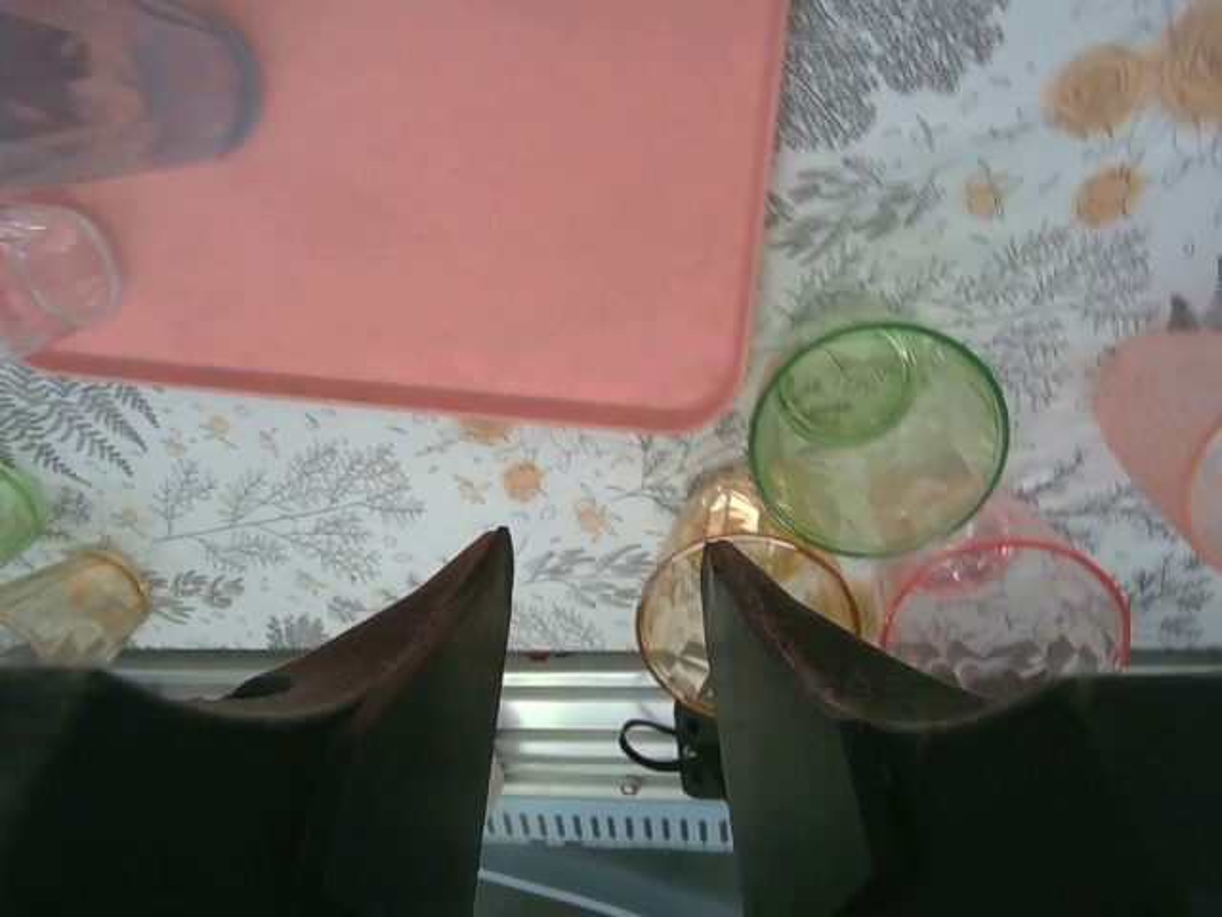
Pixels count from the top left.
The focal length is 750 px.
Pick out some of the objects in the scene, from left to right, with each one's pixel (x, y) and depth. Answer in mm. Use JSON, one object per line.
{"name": "green plastic cup", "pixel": [23, 516], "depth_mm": 414}
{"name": "clear plastic cup", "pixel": [58, 270], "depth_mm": 364}
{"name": "clear plastic cup", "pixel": [83, 610], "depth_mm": 390}
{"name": "clear plastic cup", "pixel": [90, 88], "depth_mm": 240}
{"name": "pink tray", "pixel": [552, 211], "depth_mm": 321}
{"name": "clear plastic cup", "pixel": [728, 509], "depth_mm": 303}
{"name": "clear plastic cup", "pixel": [1005, 608], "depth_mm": 267}
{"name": "clear plastic cup", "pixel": [1158, 402], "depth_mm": 253}

